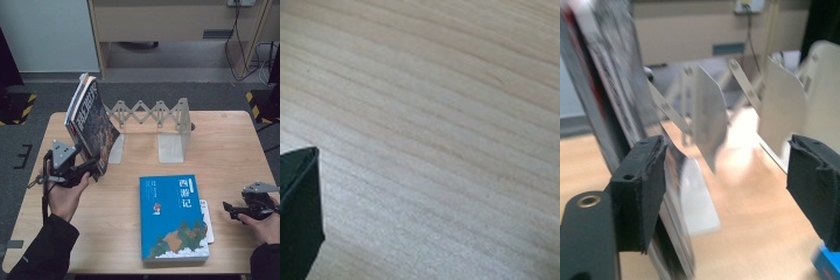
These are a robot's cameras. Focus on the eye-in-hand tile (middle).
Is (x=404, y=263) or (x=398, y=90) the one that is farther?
(x=398, y=90)

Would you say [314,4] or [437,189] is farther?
[314,4]

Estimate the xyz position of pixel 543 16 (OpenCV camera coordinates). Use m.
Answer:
(0.047, -0.047, 0.162)

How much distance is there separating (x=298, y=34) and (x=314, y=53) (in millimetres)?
12

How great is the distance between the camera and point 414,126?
142 mm

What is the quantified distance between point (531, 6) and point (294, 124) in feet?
0.33

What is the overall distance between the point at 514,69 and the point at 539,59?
0.01 metres

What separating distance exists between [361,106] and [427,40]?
0.04m

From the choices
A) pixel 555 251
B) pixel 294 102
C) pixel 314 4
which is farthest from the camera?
pixel 314 4

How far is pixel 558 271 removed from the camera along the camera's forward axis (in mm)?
118

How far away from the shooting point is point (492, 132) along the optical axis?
0.14 m

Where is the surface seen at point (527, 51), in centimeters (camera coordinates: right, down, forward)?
(3.9, -3.2, 15.5)

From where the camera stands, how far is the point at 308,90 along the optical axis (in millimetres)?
150

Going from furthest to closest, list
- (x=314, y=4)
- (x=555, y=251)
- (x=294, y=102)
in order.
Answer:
(x=314, y=4) > (x=294, y=102) > (x=555, y=251)

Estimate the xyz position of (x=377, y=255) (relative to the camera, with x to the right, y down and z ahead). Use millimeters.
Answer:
(-12, 33, 122)

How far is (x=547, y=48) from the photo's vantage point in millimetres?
155

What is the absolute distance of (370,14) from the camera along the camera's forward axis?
16.6cm

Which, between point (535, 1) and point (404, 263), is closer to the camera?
point (404, 263)

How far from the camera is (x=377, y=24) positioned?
0.536 feet

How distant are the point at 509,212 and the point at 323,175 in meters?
0.06

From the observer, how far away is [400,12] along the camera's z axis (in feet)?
0.54

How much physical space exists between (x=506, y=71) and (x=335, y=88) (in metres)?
0.06

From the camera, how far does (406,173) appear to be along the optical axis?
0.13 m
